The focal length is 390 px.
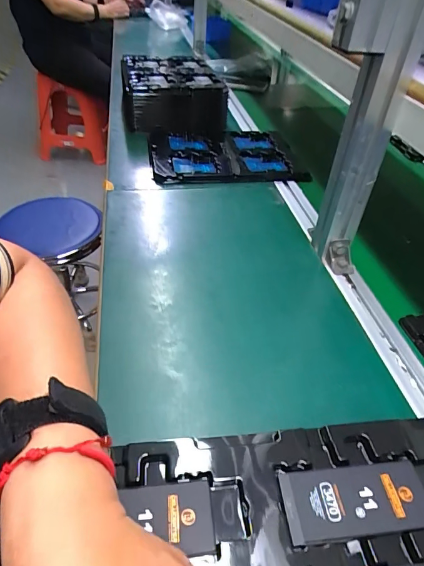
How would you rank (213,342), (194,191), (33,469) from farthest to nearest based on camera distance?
(194,191) > (213,342) > (33,469)

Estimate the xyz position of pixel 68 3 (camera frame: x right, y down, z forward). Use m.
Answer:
(-0.631, -1.228, 1.710)

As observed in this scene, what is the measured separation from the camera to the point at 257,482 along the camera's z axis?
26.6cm

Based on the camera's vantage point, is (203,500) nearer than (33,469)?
No

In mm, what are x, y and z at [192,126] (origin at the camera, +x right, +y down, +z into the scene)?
(-43, -345, 855)

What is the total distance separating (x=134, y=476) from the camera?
0.26 m

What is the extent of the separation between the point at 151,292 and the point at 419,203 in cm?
41.6

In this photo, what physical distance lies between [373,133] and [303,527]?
15.22 inches

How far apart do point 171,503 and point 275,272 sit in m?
0.30

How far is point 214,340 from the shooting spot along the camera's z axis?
423 mm

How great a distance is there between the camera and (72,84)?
212.4 centimetres

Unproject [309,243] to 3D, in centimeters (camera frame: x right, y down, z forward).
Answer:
(14.0, -5.6, 56.2)

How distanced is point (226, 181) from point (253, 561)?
580mm

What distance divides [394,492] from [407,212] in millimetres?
416

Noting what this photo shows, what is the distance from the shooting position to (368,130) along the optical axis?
428mm

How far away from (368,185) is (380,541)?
368 mm

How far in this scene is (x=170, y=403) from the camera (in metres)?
0.36

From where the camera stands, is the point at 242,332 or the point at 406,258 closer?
the point at 242,332

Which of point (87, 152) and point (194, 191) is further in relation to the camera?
point (87, 152)

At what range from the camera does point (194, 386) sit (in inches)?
15.11

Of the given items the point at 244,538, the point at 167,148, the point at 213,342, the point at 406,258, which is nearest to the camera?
the point at 244,538

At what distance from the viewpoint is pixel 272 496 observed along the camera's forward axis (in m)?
0.26

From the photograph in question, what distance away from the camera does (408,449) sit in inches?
11.24
